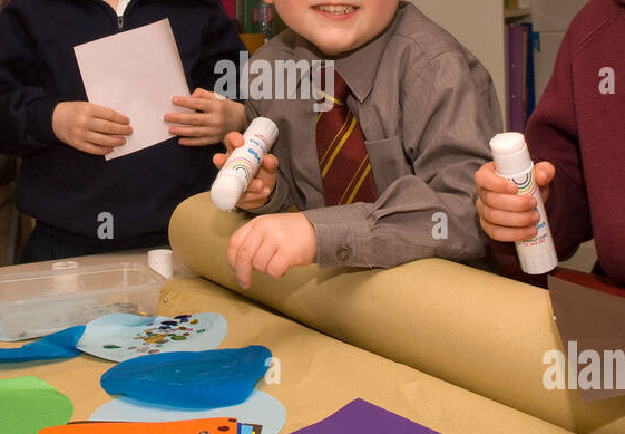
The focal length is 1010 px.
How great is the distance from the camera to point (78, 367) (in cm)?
92

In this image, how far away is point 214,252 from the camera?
1127mm

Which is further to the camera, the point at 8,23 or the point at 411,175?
the point at 8,23

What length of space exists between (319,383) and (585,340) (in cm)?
23

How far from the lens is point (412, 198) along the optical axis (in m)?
1.01

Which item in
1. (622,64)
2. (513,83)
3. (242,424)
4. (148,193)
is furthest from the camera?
(513,83)

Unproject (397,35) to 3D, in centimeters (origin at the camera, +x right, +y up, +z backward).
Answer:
(10, 22, -121)

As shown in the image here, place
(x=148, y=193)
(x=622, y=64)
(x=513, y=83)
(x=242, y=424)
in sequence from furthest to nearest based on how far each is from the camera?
(x=513, y=83)
(x=148, y=193)
(x=622, y=64)
(x=242, y=424)

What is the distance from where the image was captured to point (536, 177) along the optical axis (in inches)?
35.7

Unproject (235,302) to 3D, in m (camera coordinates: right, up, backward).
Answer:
(-0.08, -0.09, -1.09)

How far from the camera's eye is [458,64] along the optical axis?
1167 mm

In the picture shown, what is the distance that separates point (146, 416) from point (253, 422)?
87 millimetres

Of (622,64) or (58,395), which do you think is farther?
(622,64)

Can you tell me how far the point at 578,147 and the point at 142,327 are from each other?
0.51 m

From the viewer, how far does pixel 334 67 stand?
1.22 meters

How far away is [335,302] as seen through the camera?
978 millimetres

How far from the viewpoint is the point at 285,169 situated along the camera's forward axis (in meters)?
1.29

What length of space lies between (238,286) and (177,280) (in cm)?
10

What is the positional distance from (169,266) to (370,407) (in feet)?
1.80

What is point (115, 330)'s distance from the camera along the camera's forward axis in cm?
100

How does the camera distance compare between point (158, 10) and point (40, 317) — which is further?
point (158, 10)

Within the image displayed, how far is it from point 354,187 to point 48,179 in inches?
27.9

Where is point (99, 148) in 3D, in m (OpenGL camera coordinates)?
(-0.32, 0.10, -1.50)
